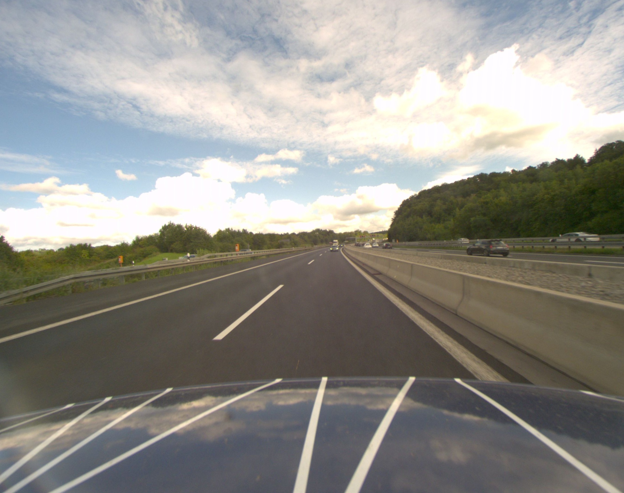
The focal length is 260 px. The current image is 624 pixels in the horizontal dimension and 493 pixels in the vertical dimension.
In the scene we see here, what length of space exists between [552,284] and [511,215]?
267 feet

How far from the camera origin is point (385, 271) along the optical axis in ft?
41.8

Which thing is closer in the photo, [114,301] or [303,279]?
[114,301]

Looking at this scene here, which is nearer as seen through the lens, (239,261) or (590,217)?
(239,261)

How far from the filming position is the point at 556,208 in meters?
51.7

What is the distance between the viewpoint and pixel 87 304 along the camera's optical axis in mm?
8650

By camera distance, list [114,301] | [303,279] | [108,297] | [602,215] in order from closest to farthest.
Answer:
1. [114,301]
2. [108,297]
3. [303,279]
4. [602,215]

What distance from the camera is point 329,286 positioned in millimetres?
10467

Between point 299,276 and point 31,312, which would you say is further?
point 299,276

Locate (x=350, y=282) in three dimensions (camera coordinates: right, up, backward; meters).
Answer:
(1.71, -1.59, -11.14)

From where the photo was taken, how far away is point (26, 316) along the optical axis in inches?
286

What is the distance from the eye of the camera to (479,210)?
74.5 m

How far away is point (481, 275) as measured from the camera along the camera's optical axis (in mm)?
6923

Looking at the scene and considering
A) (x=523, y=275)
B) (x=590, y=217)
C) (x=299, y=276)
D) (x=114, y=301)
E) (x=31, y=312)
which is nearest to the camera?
(x=523, y=275)

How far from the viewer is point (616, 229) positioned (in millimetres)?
42768

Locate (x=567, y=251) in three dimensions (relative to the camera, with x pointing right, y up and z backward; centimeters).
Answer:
(2107, -42, -2017)

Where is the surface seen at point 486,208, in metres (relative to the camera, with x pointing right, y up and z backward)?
(51.50, 11.32, -73.69)

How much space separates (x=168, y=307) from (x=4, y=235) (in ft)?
238

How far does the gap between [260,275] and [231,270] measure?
4307mm

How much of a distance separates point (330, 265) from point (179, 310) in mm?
14105

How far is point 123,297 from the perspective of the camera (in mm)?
9573

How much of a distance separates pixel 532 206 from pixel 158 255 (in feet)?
306

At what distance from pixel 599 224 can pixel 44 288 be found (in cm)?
7133
